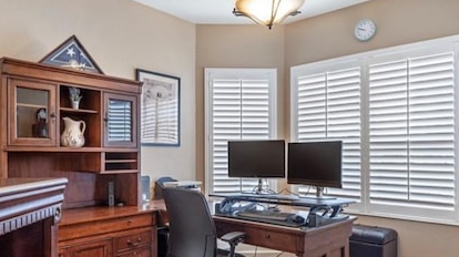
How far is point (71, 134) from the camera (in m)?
3.02
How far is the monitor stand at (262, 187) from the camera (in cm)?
338.1
